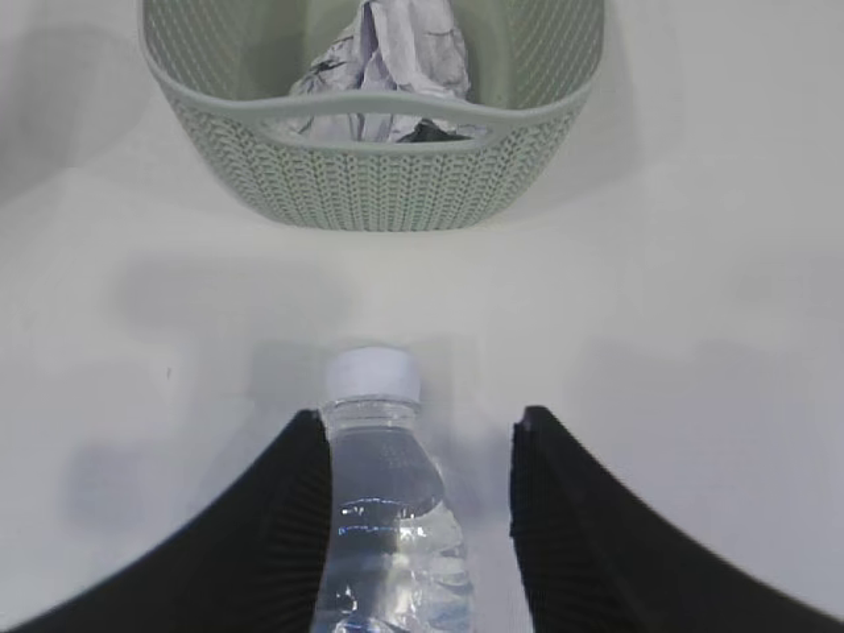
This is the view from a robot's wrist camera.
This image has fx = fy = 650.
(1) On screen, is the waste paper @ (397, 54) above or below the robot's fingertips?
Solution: above
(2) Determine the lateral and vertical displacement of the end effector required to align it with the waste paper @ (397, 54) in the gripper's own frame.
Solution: 0.005 m to the left, 0.053 m up
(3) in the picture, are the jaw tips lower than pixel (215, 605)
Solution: no
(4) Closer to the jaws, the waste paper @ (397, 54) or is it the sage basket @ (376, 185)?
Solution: sage basket
